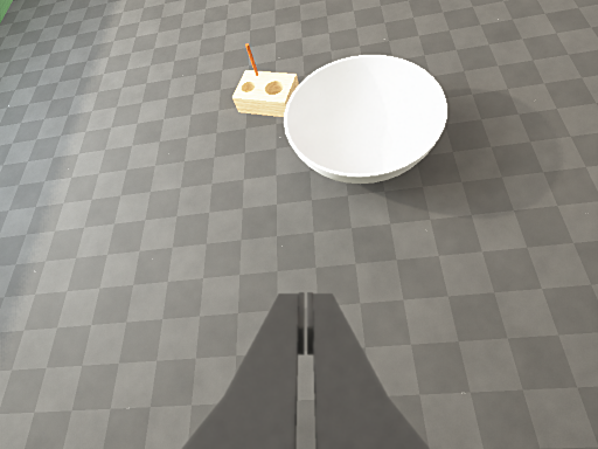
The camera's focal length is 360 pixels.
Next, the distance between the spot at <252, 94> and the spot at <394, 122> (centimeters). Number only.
18.7
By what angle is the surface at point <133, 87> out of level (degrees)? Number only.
0
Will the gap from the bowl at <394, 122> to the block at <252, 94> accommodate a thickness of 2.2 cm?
Yep.
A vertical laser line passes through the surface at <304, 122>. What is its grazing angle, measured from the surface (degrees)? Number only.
34
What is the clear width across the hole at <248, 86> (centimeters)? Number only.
2.0
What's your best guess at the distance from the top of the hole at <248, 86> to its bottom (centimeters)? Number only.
1.3
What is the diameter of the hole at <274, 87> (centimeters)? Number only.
2.6
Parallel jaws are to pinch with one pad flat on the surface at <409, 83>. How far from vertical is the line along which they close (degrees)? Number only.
66
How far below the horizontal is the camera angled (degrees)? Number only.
61
